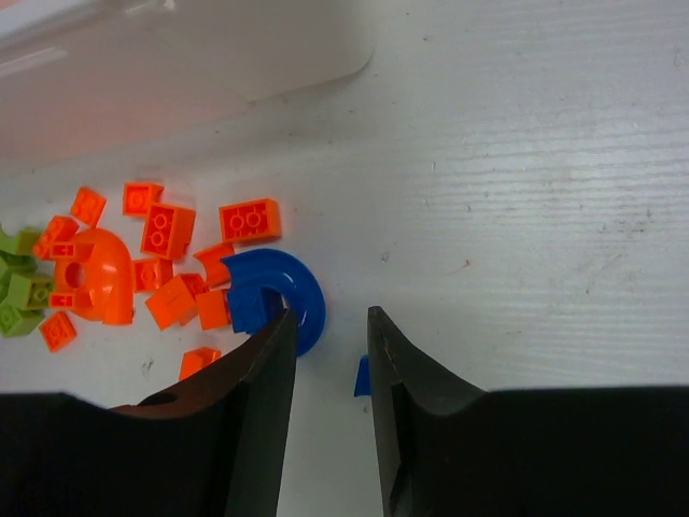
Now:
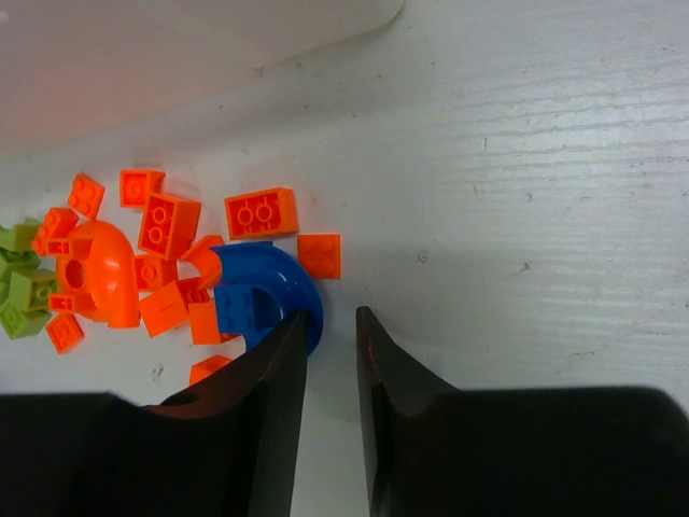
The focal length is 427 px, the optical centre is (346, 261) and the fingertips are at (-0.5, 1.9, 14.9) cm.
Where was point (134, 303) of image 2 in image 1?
[128, 303]
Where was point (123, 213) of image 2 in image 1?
[123, 222]
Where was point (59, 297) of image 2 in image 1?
[60, 295]
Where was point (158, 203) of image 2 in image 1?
[159, 210]
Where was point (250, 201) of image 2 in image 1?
[241, 210]
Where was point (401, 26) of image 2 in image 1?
[368, 74]
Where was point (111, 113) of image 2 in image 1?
[120, 134]
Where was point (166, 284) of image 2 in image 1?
[166, 283]
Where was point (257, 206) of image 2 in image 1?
[247, 214]
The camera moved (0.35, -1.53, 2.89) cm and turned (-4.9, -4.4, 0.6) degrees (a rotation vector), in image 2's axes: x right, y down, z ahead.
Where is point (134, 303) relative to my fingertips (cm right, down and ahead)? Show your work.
In image 1: (128, 303)
Lens distortion: small
Without the rotation = (128, 303) rotated by (4.9, 4.4, -0.6) degrees = (169, 268)
Disparity in x = 169 - 134 = 35 px
Pixels from centre = 169 - 346 = -177 px
Depth = (focal length · move right - pixels from centre · move ahead) / disparity = (427 · 0.35 - (-177) · 2.89) / 35 = (149.45 - (-511.53)) / 35 = 660.98 / 35 = 18.9 cm
Right of the camera = (x - centre x) · depth / focal length = (134 - 346) · 18.9 / 427 = -9.4 cm
Down from the camera = (y - centre y) · depth / focal length = (303 - 261) · 18.9 / 427 = 1.9 cm
From the fingertips = (right, down, depth) - fingertips = (-9.4, 1.9, 18.9) - (-0.5, 1.9, 14.9) = (-8.9, 0.0, 4.0) cm
Would the fingertips close on that exact spot? no
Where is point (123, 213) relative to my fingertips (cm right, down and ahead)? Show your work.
In image 1: (123, 222)
Lens distortion: small
Without the rotation = (123, 222) rotated by (4.9, 4.4, -0.6) degrees = (160, 189)
Disparity in x = 160 - 123 = 37 px
Pixels from centre = 160 - 346 = -186 px
Depth = (focal length · move right - pixels from centre · move ahead) / disparity = (427 · 0.35 - (-186) · 2.89) / 37 = (149.45 - (-537.54)) / 37 = 686.99 / 37 = 18.6 cm
Right of the camera = (x - centre x) · depth / focal length = (123 - 346) · 18.6 / 427 = -9.7 cm
Down from the camera = (y - centre y) · depth / focal length = (213 - 261) · 18.6 / 427 = -2.1 cm
From the fingertips = (right, down, depth) - fingertips = (-9.7, -2.1, 18.6) - (-0.5, 1.9, 14.9) = (-9.2, -4.0, 3.7) cm
Would the fingertips close on that exact spot? no
